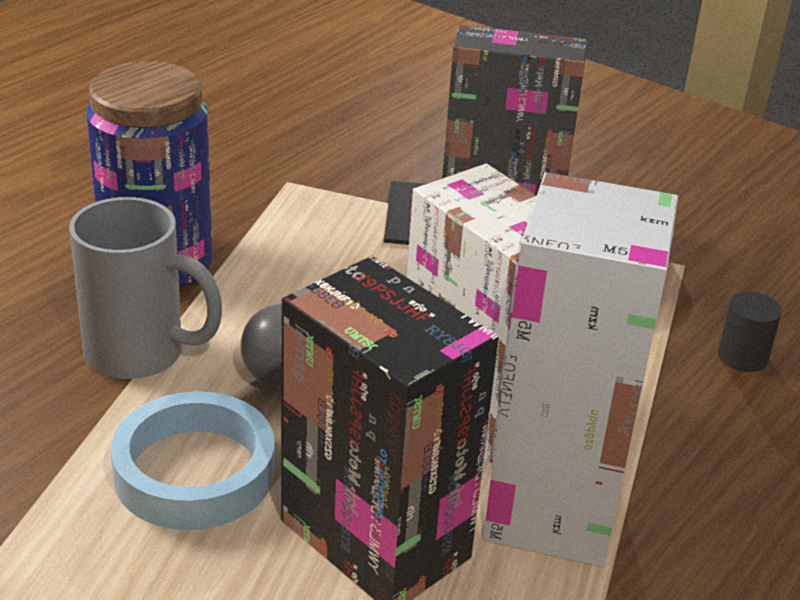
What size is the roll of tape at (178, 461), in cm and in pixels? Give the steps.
Real span ≈ 9.6 cm
Edge pixels: (111, 461), (273, 461)
Apparent span = 273 - 111 = 162 px
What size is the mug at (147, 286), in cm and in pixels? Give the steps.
Real span ≈ 11.8 cm
Edge pixels: (138, 198), (157, 373)
Apparent span = √((157 - 138)² + (373 - 198)²) = 176 px
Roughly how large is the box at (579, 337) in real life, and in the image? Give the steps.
Real span ≈ 22.0 cm
Edge pixels: (543, 552), (606, 183)
Apparent span = √((606 - 543)² + (552 - 183)²) = 374 px
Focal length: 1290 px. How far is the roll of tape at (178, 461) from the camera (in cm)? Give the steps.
Depth = focal length · real span / apparent span = 1290 · 9.6 / 162 = 76.4 cm
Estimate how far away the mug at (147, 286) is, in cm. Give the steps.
Depth = focal length · real span / apparent span = 1290 · 11.8 / 176 = 86.5 cm
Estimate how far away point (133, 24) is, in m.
1.334
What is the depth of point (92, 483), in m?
0.782
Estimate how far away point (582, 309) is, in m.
0.653
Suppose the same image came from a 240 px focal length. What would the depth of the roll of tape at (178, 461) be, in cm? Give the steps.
Depth = focal length · real span / apparent span = 240 · 9.6 / 162 = 14.2 cm
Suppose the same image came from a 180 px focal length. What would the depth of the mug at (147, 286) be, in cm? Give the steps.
Depth = focal length · real span / apparent span = 180 · 11.8 / 176 = 12.1 cm
